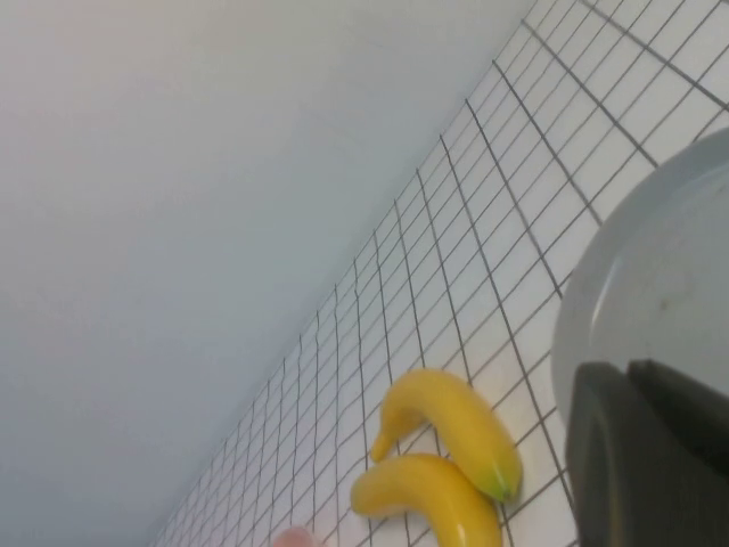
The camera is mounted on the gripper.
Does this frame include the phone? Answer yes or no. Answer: no
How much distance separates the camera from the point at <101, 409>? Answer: 37.4 in
